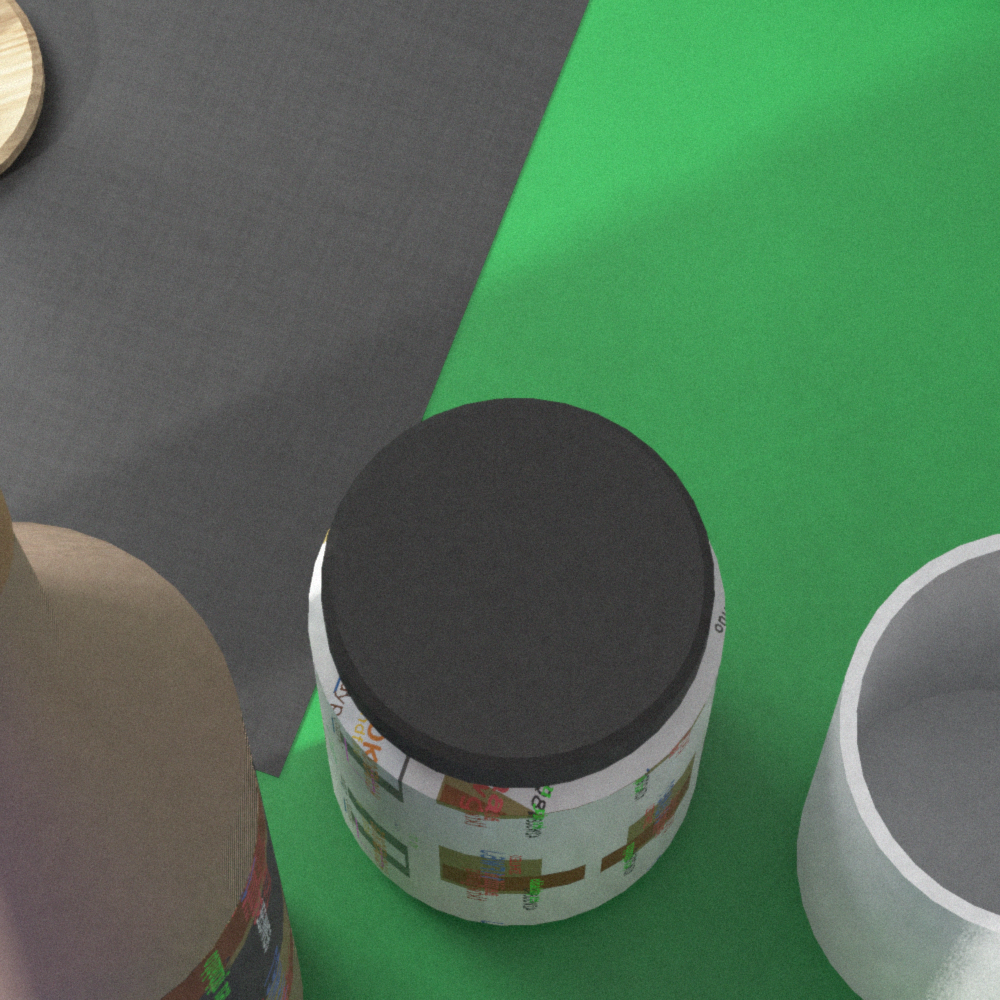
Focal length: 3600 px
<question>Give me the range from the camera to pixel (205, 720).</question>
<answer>21.3 inches</answer>
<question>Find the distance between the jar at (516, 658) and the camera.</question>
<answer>24.9 inches</answer>
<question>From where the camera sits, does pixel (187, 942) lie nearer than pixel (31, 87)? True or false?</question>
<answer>true</answer>
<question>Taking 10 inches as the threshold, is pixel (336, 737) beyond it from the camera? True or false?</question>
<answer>true</answer>
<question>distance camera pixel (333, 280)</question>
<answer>30.7 inches</answer>
